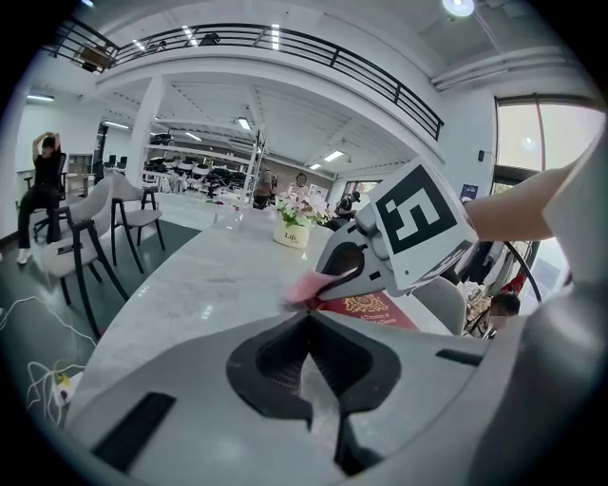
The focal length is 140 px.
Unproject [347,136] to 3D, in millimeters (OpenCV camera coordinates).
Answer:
(1007, -2492, 2883)

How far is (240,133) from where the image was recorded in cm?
181.0

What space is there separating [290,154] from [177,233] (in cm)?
474.2

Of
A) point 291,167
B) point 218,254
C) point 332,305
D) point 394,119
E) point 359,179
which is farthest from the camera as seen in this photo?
point 291,167

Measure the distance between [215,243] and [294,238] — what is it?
245 millimetres

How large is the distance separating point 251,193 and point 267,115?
88.79 inches

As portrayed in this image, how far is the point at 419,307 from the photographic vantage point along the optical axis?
1.118ft

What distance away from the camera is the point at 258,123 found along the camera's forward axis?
3072 mm

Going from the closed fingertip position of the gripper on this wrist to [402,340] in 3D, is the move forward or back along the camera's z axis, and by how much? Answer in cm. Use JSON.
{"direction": "back", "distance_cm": 5.8}

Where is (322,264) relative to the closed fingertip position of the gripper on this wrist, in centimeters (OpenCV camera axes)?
(1.8, -2.0, 9.4)

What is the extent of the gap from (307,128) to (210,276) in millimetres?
4075

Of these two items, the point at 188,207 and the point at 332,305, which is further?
the point at 188,207

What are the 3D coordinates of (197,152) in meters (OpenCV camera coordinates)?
(-1.551, -1.284, 1.584)

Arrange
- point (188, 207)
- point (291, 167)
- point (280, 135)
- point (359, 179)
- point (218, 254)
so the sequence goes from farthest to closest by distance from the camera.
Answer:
point (291, 167) > point (359, 179) > point (280, 135) > point (188, 207) > point (218, 254)

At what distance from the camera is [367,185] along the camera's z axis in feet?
14.215

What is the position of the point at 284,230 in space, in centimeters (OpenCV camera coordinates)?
(-6.6, -3.6, 46.8)

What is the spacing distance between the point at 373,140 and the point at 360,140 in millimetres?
340

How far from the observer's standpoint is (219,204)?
2.297 m

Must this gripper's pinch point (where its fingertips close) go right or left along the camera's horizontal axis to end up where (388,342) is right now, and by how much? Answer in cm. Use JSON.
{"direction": "right", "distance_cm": 3.1}

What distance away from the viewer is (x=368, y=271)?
149mm

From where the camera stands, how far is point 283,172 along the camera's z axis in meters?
5.034

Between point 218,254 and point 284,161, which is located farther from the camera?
point 284,161

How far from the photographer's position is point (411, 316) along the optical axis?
0.288 m

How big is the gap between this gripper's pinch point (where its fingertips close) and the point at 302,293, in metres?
0.075

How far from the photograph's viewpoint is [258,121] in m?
2.987

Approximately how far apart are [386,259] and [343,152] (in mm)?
4307

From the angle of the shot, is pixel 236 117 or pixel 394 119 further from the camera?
pixel 236 117
